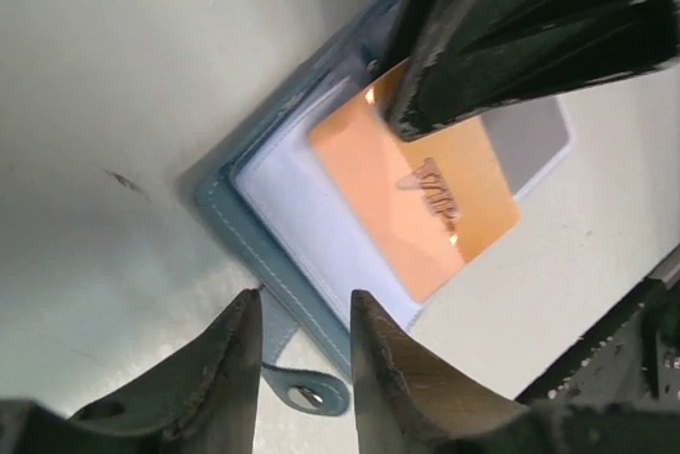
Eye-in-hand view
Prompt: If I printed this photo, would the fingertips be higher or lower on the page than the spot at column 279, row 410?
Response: higher

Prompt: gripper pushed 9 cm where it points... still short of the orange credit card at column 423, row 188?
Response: no

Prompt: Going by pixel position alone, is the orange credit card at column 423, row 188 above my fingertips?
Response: yes

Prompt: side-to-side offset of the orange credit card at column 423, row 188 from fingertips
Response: right: 1.6 in

